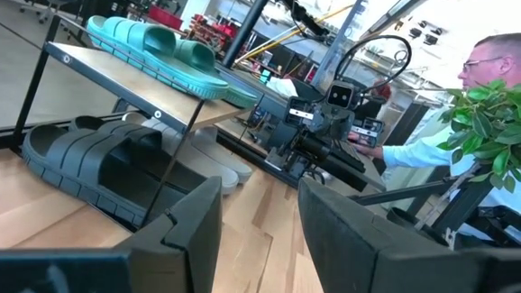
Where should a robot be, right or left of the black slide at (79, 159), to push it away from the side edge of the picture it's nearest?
left
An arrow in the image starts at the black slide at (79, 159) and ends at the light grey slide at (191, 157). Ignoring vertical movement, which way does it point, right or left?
right
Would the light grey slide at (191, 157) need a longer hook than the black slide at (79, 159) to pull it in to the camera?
yes
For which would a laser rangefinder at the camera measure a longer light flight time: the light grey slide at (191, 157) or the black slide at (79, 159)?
the light grey slide
